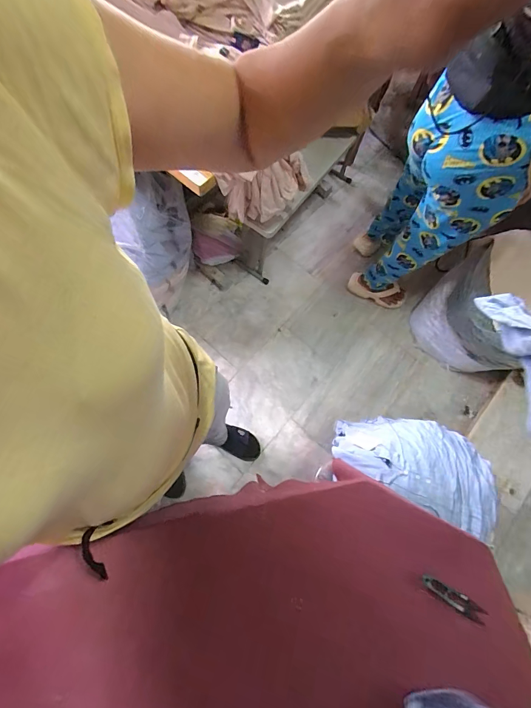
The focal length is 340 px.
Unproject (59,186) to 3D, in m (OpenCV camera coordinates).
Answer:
(-0.125, -0.102, 0.204)

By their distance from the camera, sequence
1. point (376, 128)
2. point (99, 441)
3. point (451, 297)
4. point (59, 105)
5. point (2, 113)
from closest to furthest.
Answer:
1. point (2, 113)
2. point (59, 105)
3. point (99, 441)
4. point (451, 297)
5. point (376, 128)

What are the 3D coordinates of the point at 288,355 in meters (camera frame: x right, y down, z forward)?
(0.103, 0.004, 1.535)

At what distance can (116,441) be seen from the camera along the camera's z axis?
0.311m

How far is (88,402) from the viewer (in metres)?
0.265

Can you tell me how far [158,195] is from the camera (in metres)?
1.147

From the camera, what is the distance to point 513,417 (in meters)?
1.451

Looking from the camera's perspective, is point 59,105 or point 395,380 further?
point 395,380

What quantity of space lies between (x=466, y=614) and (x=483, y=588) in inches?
1.88

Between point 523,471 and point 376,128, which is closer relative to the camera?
point 523,471

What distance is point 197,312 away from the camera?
1557 mm

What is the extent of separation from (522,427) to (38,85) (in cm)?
178.0

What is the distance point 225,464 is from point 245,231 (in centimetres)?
102.0

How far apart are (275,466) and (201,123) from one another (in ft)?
4.226

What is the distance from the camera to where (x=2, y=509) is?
0.225 meters

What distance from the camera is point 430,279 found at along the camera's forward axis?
168.6 centimetres

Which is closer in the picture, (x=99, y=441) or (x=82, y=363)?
(x=82, y=363)

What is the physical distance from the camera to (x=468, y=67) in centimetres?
76.8

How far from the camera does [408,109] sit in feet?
6.515

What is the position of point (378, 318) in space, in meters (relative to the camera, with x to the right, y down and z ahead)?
(0.522, -0.163, 1.585)

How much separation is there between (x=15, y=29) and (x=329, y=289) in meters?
1.576

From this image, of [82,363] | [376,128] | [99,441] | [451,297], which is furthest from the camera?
[376,128]

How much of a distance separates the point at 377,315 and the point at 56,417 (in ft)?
4.979
